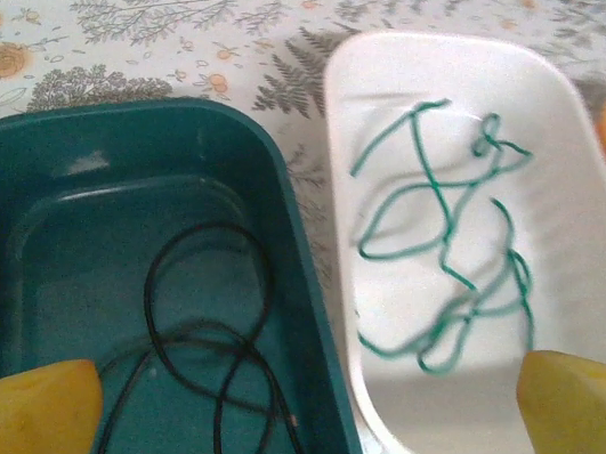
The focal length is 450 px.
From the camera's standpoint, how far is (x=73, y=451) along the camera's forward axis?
8.6cm

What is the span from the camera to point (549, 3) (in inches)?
16.00

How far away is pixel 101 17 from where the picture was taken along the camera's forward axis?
0.32 meters

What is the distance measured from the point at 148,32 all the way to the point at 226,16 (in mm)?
60

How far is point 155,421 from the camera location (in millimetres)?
224

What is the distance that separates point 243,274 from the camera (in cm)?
25.8

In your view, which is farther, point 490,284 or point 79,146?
point 490,284

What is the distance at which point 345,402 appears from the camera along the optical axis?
181 mm

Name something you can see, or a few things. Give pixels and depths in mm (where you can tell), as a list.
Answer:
- green cable (441,210)
- white tray (604,238): 248 mm
- black cable (202,341)

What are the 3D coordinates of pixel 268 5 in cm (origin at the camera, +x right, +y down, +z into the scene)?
(-2.7, -17.7, 34.8)

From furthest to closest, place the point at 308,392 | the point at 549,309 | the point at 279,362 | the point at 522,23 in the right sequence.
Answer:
the point at 522,23 > the point at 549,309 > the point at 279,362 > the point at 308,392

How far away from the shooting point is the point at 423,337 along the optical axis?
26.4 cm

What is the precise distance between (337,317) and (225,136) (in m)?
0.11

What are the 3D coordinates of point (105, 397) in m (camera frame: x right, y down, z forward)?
(-0.100, 0.086, 0.224)

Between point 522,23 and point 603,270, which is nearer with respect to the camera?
point 603,270

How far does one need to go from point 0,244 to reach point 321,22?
0.896 feet

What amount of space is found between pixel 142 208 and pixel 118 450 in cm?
12.8

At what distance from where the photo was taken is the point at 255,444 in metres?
0.23
